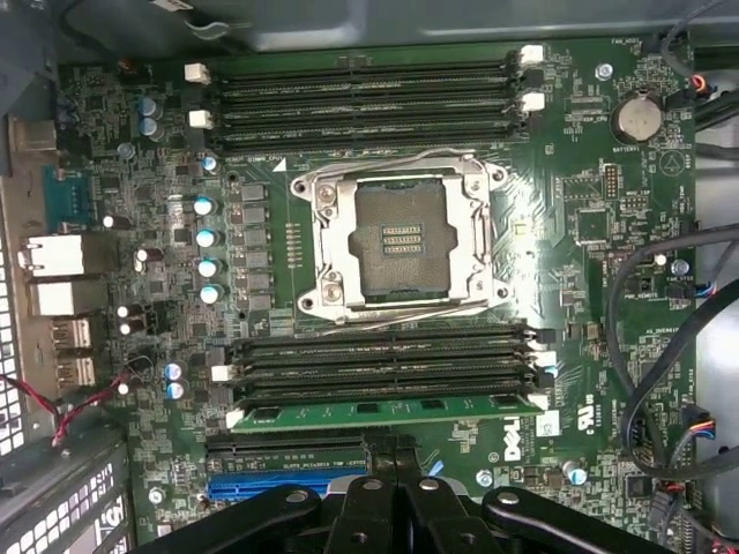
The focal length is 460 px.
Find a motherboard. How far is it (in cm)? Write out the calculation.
Location: (360, 242)
Edges: (38, 294), (608, 286)
Span in the image = √((608 - 38)² + (294 - 286)²) = 570 px
Real span ≈ 26.2 cm
Distance from the camera = focal length × real span / span in the image = 460 × 26.2 / 570 = 21.1 cm
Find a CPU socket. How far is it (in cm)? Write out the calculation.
Location: (404, 225)
Edges: (314, 240), (491, 229)
Span in the image = √((491 - 314)² + (240 - 229)²) = 177 px
Real span ≈ 8.4 cm
Distance from the camera = focal length × real span / span in the image = 460 × 8.4 / 177 = 21.8 cm
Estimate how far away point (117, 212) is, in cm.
21.9
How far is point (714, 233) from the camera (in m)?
0.194
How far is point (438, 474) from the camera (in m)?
0.229
